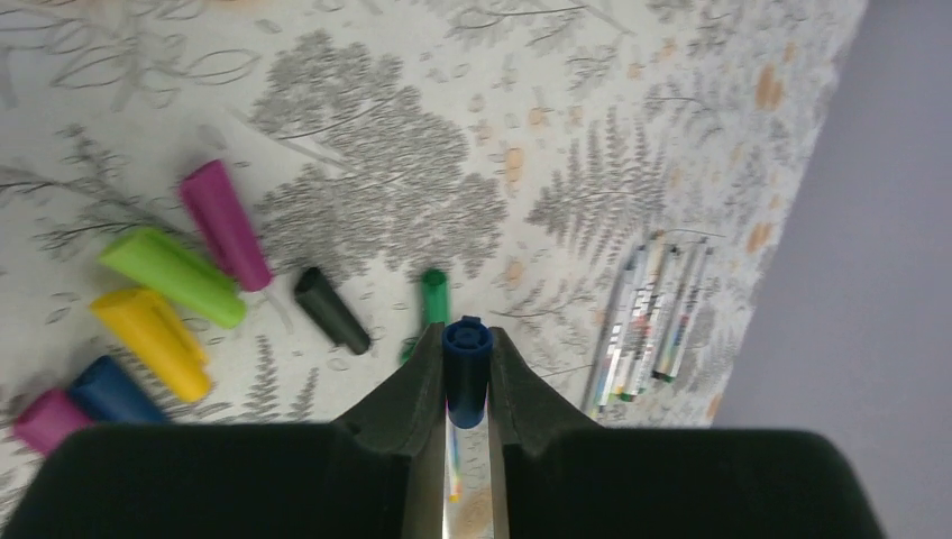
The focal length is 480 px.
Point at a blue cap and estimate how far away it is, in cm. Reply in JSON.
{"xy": [466, 365], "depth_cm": 12.1}
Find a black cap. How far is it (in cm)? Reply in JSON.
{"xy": [331, 309], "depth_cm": 17.4}
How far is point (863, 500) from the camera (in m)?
0.032
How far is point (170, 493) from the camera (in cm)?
3.1
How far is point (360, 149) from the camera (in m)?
0.176
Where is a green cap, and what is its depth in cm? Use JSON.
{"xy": [174, 275], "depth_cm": 13.6}
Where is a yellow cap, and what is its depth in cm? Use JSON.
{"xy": [152, 343], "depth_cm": 13.8}
